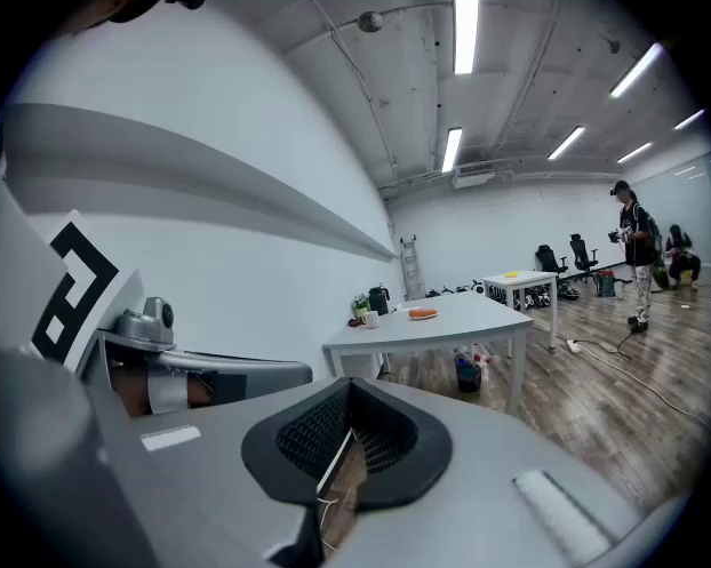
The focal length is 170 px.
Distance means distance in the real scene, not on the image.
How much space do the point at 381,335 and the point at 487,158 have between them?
4.99 meters

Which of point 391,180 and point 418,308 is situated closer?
point 418,308

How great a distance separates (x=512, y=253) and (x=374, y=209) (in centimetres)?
365.7

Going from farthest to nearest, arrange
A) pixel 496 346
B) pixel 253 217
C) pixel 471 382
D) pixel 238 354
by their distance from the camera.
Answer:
pixel 496 346
pixel 471 382
pixel 253 217
pixel 238 354

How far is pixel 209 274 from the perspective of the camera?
1.366 ft

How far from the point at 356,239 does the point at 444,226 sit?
3.33 meters

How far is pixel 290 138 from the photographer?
0.67m

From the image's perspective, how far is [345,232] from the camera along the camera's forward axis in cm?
141.4

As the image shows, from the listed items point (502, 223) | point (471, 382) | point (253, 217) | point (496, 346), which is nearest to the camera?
point (253, 217)

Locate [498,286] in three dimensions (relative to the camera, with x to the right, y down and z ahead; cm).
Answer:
(140.5, 1.4, 141.3)

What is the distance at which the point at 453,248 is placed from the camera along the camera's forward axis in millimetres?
3906

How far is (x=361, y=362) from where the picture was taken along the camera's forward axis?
1.34 meters

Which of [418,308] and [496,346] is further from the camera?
[496,346]

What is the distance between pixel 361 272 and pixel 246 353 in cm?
136.2

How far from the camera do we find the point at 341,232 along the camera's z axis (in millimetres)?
1392

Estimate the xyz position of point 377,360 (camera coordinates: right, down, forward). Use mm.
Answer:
(235, 801, 1705)

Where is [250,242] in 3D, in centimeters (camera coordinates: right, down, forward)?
(-39.1, -15.6, 58.1)

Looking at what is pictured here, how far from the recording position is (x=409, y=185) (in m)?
3.66

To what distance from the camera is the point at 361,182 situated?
6.675 feet

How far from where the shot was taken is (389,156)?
8.282ft

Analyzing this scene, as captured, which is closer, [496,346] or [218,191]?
[218,191]

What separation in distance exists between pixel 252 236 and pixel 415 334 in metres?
0.80

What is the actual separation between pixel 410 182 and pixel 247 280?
13.760 feet
